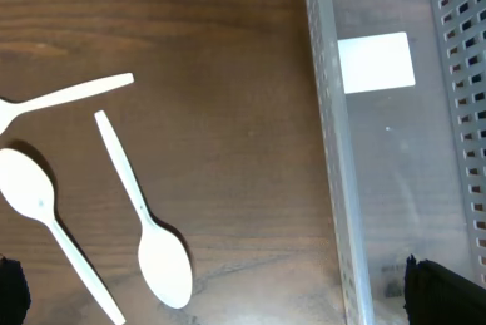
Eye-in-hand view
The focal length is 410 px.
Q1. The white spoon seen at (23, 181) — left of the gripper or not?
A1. yes

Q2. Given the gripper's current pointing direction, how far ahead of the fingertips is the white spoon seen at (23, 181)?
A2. Still 20.8 centimeters.

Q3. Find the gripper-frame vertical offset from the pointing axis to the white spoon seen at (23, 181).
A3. It's 10.3 centimeters down in the gripper's frame.

